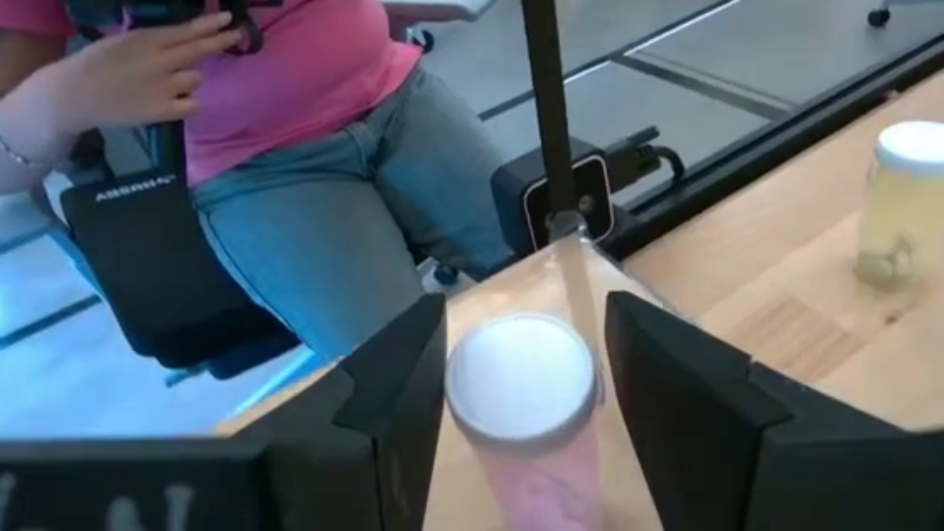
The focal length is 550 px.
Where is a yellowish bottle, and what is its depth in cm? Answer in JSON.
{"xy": [916, 201], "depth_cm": 18.9}
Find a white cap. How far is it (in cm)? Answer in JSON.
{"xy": [521, 378], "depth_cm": 9.8}
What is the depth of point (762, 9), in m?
2.277
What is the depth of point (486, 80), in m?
2.263
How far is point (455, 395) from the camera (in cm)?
9.8
